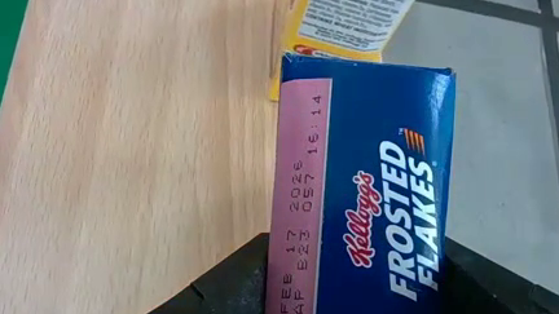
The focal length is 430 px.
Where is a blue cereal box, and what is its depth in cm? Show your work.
Location: (365, 113)
Edges: (271, 218), (443, 227)
Span in pixels = √((443 − 271)² + (227 − 218)²) = 172 px
Physical span ≈ 3.7 cm
Depth = focal length × physical span / span in pixels = 430 × 3.7 / 172 = 9.2 cm
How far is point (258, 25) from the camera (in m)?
0.256
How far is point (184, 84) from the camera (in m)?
0.234
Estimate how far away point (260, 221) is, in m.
0.223
